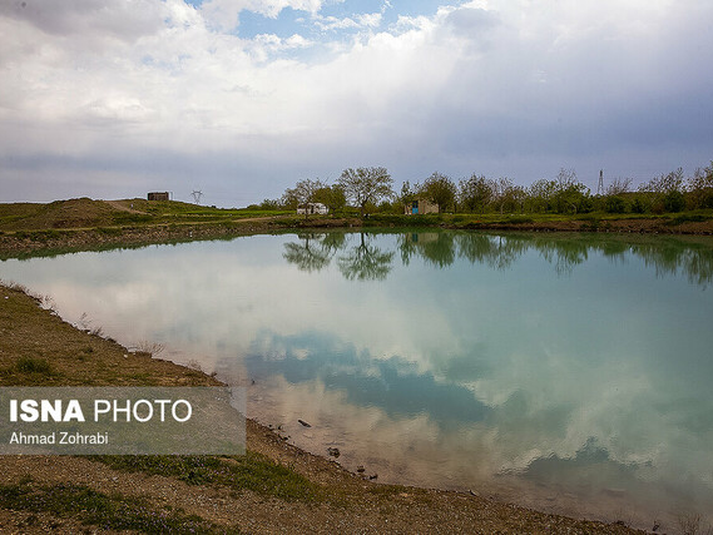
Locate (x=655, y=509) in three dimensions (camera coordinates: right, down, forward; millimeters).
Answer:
(4623, 3732, 7049)

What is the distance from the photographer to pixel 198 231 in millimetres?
69507

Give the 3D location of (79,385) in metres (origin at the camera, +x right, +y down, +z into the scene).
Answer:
(-5.86, 2.49, 9.96)

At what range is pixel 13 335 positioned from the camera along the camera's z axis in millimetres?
13961

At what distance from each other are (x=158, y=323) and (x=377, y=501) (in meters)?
14.5

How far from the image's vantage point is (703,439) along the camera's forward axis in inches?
367

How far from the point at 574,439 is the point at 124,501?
8.12 meters

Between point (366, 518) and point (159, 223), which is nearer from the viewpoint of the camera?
point (366, 518)

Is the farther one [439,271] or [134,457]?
[439,271]

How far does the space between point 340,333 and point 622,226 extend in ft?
208

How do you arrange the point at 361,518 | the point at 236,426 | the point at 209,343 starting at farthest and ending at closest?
the point at 209,343
the point at 236,426
the point at 361,518

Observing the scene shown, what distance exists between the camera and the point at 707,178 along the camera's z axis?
238 ft

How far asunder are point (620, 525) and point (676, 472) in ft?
8.24

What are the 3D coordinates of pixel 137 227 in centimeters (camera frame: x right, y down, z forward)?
(-3169, -580, 6789)

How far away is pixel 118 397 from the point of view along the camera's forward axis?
9.49 m

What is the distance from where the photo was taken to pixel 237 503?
6163 mm

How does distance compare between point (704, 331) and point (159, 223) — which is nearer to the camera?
point (704, 331)

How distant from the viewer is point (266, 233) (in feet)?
247

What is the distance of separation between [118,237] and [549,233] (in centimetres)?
5868

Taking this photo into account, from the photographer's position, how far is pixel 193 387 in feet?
36.1

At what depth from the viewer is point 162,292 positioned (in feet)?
83.3

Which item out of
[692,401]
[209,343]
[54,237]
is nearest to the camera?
[692,401]

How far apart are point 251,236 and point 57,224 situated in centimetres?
2536
